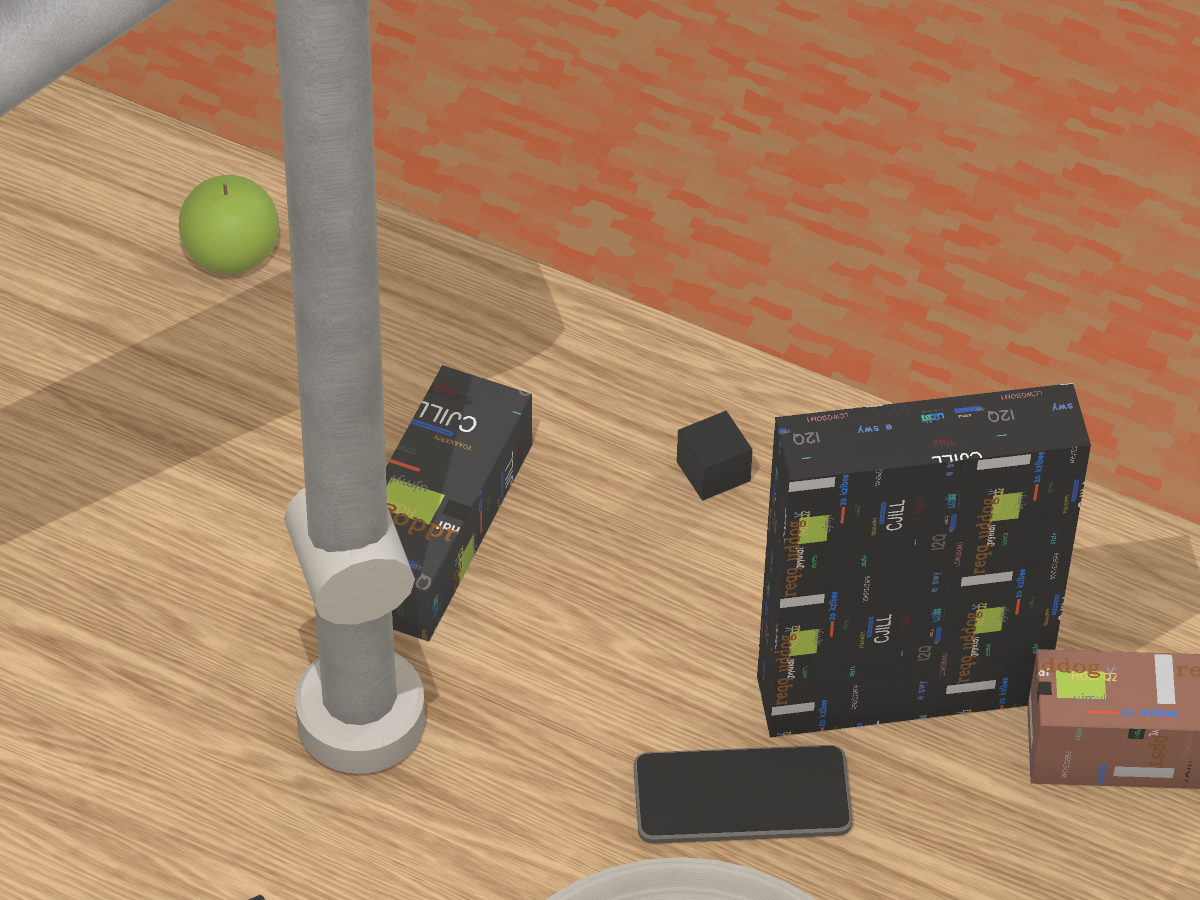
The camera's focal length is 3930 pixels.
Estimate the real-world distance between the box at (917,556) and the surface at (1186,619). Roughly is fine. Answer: That's roughly 1 foot.
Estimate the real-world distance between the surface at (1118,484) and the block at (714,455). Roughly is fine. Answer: That's roughly 3 feet.
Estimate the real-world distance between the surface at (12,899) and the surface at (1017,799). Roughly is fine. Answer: That's roughly 2 feet.
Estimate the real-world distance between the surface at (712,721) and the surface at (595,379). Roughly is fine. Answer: That's roughly 1 foot.
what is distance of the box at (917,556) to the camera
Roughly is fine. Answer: It's about 8 feet away.
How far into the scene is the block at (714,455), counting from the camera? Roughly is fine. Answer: 9 feet, roughly.
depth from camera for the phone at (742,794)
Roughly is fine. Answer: The camera is 8 feet from the phone at (742,794).
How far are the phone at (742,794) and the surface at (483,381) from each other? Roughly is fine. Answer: Looks like 1 foot.
